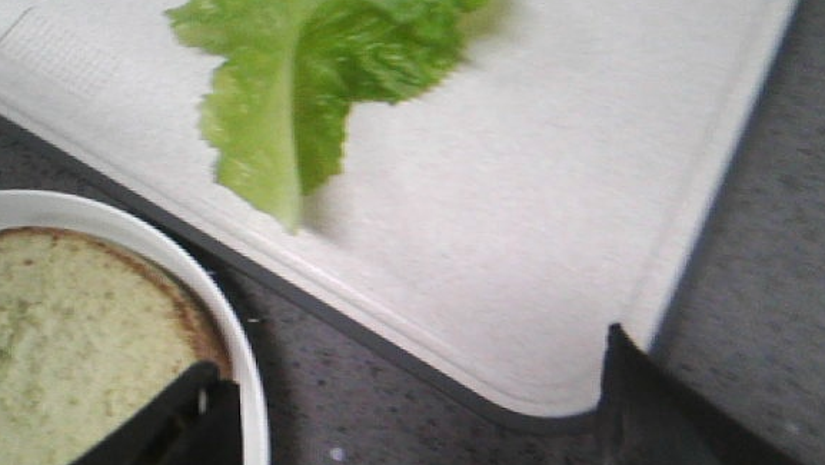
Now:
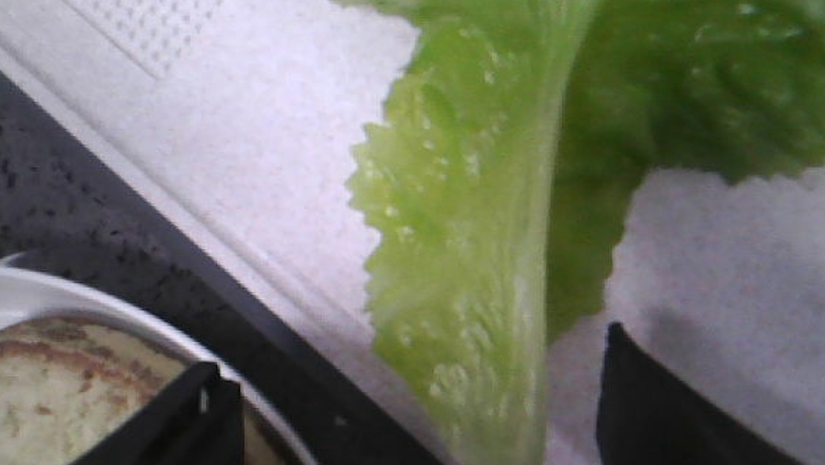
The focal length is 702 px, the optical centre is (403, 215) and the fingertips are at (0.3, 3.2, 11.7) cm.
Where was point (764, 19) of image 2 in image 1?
[382, 23]
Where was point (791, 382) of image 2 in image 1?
[439, 191]
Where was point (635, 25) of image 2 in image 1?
[327, 36]
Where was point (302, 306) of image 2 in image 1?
[179, 202]
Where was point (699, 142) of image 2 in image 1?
[372, 88]
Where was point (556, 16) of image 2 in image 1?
[285, 33]
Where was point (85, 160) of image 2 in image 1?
[45, 150]
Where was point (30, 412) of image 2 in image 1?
[19, 265]
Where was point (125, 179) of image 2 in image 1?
[70, 154]
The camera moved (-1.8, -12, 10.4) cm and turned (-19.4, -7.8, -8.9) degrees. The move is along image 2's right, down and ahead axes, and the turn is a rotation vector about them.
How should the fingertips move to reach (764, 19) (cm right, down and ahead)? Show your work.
Same point in image 1: (382, 23)
Lens distortion: small
Corrected for the turn = (382, 23) rotated by (19.4, 7.8, 8.9) degrees = (540, -267)
Parallax in y = -267 − 19 = -286 px
Pixels from centre = -267 − 215 = -482 px
Depth = (focal length × move down − pixels from centre × move ahead) ÷ parallax = (702 × (-12) − (-482) × 10.4) ÷ (-286) = (-8424 − (-5012.8)) ÷ (-286) = -3411.2 ÷ (-286) = 11.9 cm
Right of the camera = (x − centre x) × depth ÷ focal length = (764 − 403) × 11.9 ÷ 702 = 6.1 cm
Down from the camera = (y − centre y) × depth ÷ focal length = (19 − 215) × 11.9 ÷ 702 = -3.3 cm
Offset = (right, down, depth) − fingertips = (6.1, -3.3, 11.9) − (0.3, 3.2, 11.7) = (5.8, -6.5, 0.2) cm
Would closing now pinch that exact spot? no
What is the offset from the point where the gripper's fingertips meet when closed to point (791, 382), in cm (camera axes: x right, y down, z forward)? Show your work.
Same point in image 1: (439, 191)
Lens distortion: small
Corrected for the turn = (439, 191) rotated by (19.4, 7.8, 8.9) degrees = (566, -47)
Parallax in y = -47 − 382 = -429 px
Pixels from centre = -47 − 215 = -262 px
Depth = (focal length × move down − pixels from centre × move ahead) ÷ parallax = (702 × (-12) − (-262) × 10.4) ÷ (-429) = (-8424 − (-2724.8)) ÷ (-429) = -5699.2 ÷ (-429) = 13.3 cm
Right of the camera = (x − centre x) × depth ÷ focal length = (791 − 403) × 13.3 ÷ 702 = 7.4 cm
Down from the camera = (y − centre y) × depth ÷ focal length = (382 − 215) × 13.3 ÷ 702 = 3.2 cm
Offset = (right, down, depth) − fingertips = (7.4, 3.2, 13.3) − (0.3, 3.2, 11.7) = (7.1, 0.0, 1.6) cm
Would closing now pinch that exact spot? no
